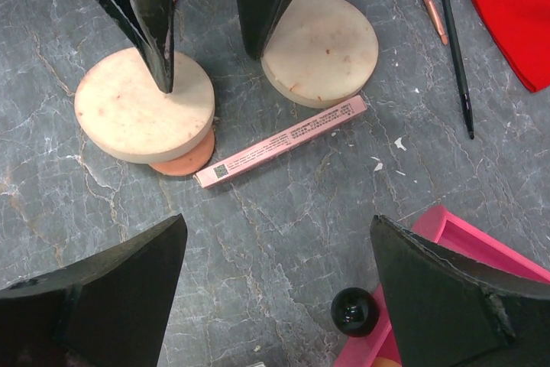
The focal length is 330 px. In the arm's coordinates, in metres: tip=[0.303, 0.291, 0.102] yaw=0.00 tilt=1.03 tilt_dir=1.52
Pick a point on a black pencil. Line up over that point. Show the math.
Black pencil: at (459, 68)
Going straight down, the gripper lands at: (268, 225)
Offset right in the picture ≈ 0.151 m
Offset up in the picture ≈ 0.123 m
Picture right, in the arm's axes = (cos(yaw), sin(yaw)) = (cos(0.00), sin(0.00)) = (1.000, 0.000)
Picture up, in the arm's axes = (-sin(yaw), cos(yaw)) = (0.000, 1.000)
Move = offset right × picture right + offset up × picture up = 0.151 × (1.000, 0.000) + 0.123 × (0.000, 1.000) = (0.151, 0.123) m
Target = tip + move = (0.303, 0.291) + (0.151, 0.123) = (0.454, 0.414) m
Length of the move = √(0.151² + 0.123²) = 0.195 m
Lined up already (within 0.02 m)? 0.195 ≥ 0.02, so no
